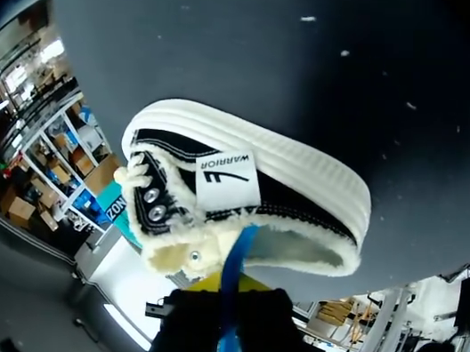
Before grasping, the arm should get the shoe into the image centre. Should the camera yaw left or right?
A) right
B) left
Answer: A
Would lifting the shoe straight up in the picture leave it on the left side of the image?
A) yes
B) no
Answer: B
